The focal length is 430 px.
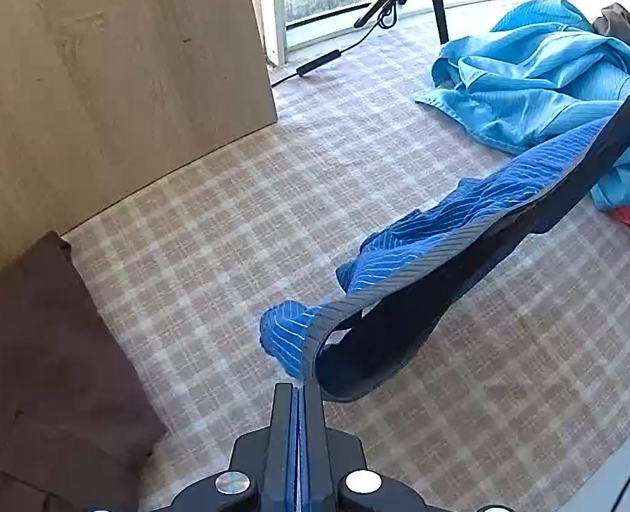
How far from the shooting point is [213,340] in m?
0.399

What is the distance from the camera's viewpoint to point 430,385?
37.7 centimetres

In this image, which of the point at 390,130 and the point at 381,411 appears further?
the point at 390,130

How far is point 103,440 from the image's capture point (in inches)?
12.28

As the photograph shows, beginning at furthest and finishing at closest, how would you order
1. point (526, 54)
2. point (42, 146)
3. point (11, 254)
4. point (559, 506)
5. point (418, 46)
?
point (418, 46) > point (526, 54) > point (11, 254) > point (42, 146) > point (559, 506)

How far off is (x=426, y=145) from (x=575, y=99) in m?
0.212

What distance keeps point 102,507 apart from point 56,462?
5.9 cm

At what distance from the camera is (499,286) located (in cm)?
42.8

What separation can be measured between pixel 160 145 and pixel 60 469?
366 millimetres

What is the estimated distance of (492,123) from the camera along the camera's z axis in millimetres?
520

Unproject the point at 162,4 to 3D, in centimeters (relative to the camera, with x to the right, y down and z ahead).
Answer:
(-15.2, -26.0, 36.4)

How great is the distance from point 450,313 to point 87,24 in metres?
0.464

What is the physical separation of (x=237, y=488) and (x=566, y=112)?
53.3 cm

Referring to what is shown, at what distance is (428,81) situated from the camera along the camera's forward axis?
595 millimetres

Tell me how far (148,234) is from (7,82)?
236 millimetres

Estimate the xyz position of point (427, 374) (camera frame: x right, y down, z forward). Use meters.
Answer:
(0.107, 0.110, 0.383)

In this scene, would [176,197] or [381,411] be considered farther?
[176,197]

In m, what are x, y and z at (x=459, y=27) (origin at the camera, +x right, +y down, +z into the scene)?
(0.270, -0.428, 0.687)

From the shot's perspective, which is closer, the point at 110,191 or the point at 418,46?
the point at 110,191

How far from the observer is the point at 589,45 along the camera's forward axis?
0.428 metres

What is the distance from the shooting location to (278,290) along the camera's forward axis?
0.426m

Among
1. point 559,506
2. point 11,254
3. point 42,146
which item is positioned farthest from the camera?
point 11,254

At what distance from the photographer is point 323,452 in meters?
0.086
